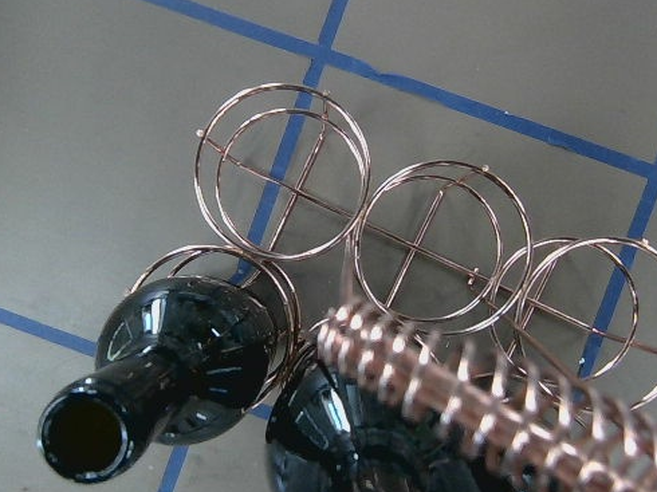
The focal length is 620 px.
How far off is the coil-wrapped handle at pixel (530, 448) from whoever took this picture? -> 15.9 cm.
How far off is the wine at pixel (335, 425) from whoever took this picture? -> 19.4 cm.
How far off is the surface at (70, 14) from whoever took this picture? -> 42.2 cm.
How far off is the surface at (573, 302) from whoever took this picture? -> 40.8 cm.
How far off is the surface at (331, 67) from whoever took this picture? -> 41.4 cm.
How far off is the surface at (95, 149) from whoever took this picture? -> 42.2 cm.
